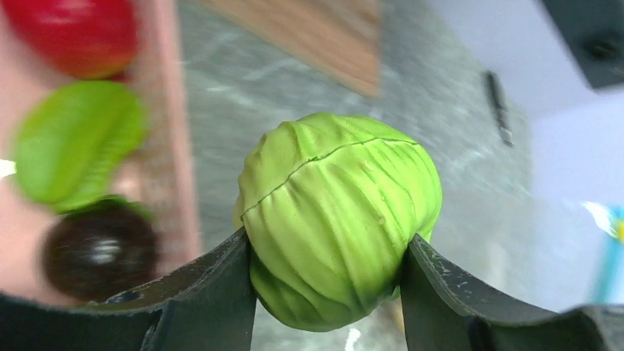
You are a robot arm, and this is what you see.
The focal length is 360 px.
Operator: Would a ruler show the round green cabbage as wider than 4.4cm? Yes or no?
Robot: yes
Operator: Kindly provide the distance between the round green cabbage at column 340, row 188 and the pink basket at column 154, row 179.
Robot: 19.7cm
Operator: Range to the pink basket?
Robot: 25.4cm
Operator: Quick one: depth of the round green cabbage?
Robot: 11.1cm
